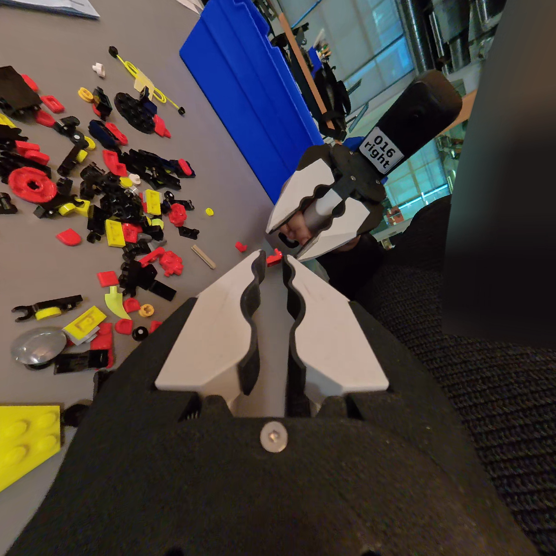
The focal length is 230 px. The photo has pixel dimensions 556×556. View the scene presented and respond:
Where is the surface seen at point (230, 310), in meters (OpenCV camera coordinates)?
(-0.018, 0.012, 0.090)

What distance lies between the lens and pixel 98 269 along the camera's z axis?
0.13 metres

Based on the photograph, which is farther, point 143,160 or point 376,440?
point 143,160

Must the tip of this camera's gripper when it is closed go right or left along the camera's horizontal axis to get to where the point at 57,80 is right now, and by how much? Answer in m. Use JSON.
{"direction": "left", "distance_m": 0.141}

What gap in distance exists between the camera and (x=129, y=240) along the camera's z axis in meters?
0.15

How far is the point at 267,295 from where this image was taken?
270 mm

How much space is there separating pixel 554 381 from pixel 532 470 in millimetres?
47

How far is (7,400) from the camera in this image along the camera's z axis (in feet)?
0.28

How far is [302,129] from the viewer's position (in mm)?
319

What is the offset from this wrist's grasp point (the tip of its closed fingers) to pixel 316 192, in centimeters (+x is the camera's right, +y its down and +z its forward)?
(3.3, -5.9, 4.8)

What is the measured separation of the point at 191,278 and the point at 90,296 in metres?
0.07

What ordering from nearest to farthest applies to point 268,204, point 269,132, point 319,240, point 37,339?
point 37,339 < point 319,240 < point 269,132 < point 268,204

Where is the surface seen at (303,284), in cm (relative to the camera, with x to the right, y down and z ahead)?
(1.1, 0.3, 10.5)

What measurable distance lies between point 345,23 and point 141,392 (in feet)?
22.12

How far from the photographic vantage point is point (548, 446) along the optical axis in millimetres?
116

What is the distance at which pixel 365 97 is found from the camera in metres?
4.91

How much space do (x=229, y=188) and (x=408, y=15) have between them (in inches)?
240.03

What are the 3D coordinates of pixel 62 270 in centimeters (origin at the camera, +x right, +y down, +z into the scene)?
(-10.6, -0.4, 11.5)

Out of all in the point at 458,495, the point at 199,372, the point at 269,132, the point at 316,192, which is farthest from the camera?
the point at 269,132

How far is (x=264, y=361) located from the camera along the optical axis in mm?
220

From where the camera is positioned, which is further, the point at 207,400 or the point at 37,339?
the point at 37,339

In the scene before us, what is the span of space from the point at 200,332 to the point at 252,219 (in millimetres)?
246

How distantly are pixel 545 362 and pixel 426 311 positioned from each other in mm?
69

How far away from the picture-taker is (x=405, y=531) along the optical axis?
3.9cm

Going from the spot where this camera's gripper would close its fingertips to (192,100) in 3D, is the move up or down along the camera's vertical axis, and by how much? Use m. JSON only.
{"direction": "up", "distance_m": 0.208}

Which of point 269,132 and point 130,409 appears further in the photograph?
point 269,132

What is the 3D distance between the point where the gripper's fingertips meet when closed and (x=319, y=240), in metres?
0.04
